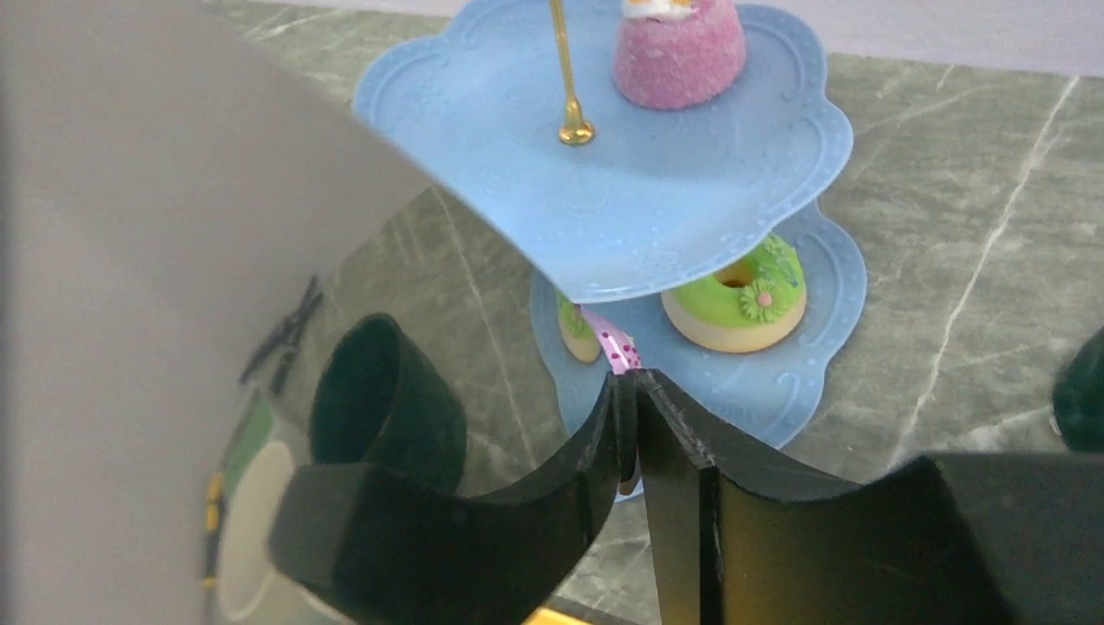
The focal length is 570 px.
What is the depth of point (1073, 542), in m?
0.035
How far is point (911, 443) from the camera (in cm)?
24.6
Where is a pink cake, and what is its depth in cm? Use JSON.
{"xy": [680, 57], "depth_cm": 21.9}
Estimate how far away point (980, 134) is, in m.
0.339
